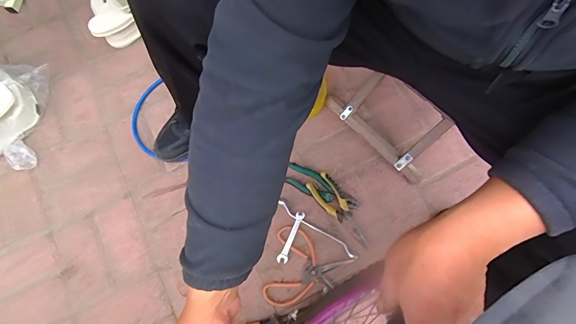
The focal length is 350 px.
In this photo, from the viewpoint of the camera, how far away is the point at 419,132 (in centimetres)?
82.1

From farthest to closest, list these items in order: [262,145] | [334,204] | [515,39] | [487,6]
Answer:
[334,204], [262,145], [515,39], [487,6]

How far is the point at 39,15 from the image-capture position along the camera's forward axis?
990 millimetres

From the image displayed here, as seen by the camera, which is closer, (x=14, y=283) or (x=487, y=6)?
(x=487, y=6)

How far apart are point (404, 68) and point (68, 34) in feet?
3.04

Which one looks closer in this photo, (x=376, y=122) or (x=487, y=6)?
(x=487, y=6)

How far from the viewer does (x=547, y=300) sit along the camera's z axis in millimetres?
240

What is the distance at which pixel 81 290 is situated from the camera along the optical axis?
0.78 meters

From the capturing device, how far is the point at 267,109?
322 mm

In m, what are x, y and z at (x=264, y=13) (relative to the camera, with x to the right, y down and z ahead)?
(-0.018, -0.112, 0.261)

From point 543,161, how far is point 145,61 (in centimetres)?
89.3

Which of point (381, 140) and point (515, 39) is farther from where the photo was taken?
point (381, 140)

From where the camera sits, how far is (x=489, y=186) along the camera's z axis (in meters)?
0.32

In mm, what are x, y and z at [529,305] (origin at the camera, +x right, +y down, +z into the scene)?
(167, 99, 240)

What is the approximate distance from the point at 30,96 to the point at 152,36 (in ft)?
1.99

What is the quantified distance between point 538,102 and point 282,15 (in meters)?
0.28

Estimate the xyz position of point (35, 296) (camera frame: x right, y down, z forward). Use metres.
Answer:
(-0.562, 0.300, 0.773)

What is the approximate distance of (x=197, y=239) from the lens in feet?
1.25

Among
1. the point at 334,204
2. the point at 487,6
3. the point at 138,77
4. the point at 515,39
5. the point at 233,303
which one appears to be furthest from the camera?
the point at 138,77

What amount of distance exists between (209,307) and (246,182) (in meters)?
0.16

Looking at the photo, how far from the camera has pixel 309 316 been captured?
0.69 metres

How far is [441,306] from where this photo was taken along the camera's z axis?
0.30 m

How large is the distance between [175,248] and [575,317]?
71.5 cm
